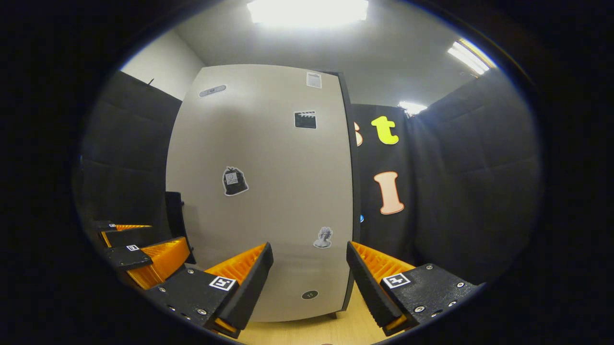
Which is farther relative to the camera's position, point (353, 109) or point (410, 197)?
point (353, 109)

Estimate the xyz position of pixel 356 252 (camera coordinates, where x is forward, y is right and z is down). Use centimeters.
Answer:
(11.7, 4.4, 7.8)

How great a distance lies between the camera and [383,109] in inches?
44.29

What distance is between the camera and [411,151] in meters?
0.968

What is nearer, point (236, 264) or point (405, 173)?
point (236, 264)

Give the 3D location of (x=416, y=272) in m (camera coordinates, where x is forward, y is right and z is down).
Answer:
(0.059, 0.069, 0.070)

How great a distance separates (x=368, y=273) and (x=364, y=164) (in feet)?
3.085

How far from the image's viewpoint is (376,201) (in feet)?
2.810

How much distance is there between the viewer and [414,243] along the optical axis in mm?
743

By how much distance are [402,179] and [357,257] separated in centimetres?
98.3

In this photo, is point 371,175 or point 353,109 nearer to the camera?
point 371,175

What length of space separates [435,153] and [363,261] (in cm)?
111.6

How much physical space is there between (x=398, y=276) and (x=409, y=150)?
1.191 meters

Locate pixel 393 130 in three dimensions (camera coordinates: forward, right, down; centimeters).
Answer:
(104.3, 68.2, -41.9)

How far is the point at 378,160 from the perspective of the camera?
956 mm

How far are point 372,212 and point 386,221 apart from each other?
0.113 meters

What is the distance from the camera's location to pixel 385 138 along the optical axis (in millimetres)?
1016

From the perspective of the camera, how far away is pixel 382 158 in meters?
0.959

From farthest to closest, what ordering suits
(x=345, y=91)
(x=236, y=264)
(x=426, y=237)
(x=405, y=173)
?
(x=405, y=173) → (x=426, y=237) → (x=345, y=91) → (x=236, y=264)

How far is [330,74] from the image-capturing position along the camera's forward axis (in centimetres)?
33.1

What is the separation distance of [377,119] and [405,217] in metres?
0.879

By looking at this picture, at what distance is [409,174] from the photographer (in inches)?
35.55

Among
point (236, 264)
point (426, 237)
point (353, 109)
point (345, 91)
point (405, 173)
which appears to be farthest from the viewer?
point (353, 109)
